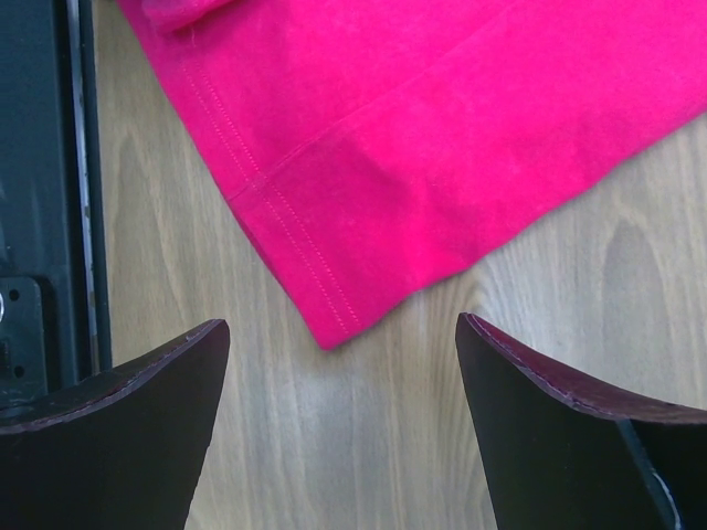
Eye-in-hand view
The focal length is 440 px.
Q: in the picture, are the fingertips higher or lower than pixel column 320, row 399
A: higher
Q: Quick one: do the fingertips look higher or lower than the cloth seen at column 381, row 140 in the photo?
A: lower
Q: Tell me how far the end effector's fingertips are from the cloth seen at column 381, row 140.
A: roughly 0.098 m
